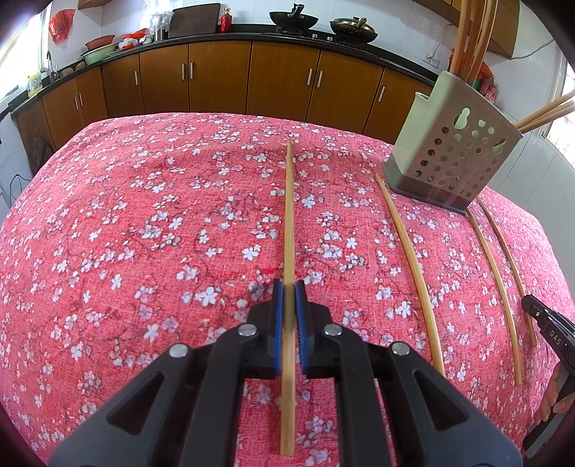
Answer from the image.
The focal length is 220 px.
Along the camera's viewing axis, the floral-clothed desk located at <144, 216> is 14 cm out.
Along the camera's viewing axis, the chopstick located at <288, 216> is 16 cm out.
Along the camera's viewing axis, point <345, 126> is 125 cm out.
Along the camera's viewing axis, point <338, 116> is 120 cm out.
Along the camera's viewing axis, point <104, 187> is 16 cm out.
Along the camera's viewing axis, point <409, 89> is 98 cm out.
